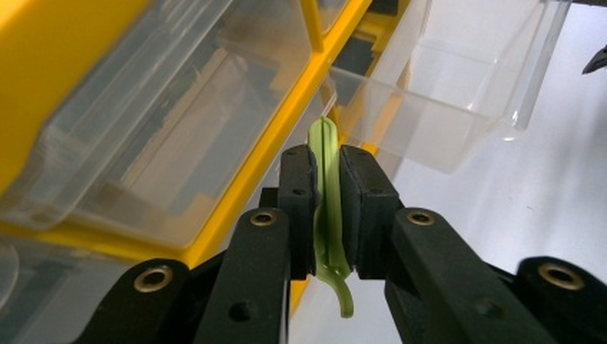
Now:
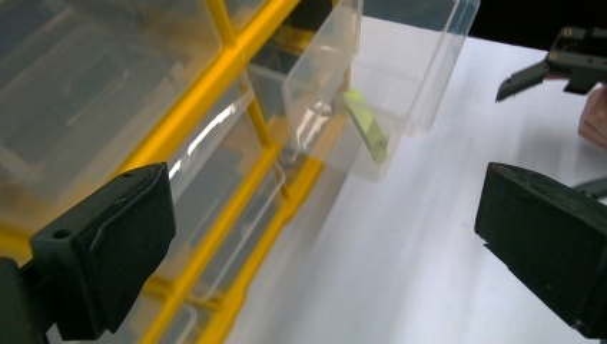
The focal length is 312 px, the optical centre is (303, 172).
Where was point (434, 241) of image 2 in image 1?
[496, 225]
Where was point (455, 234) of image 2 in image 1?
[519, 217]
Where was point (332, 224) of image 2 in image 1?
hidden
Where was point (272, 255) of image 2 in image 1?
hidden
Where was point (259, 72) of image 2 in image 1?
[342, 74]
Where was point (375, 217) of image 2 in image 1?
[434, 200]
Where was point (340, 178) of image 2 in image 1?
[396, 161]
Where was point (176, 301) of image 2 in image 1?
hidden
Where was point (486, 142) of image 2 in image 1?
[554, 120]
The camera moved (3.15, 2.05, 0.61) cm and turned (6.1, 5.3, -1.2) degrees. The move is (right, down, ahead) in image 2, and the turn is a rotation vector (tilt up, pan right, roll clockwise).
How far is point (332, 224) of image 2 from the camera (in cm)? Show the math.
Same point in image 1: hidden, so can't triangulate
Depth ~ 33.4 cm
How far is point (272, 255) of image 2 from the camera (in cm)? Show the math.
Same point in image 1: hidden, so can't triangulate
Depth ~ 32.3 cm
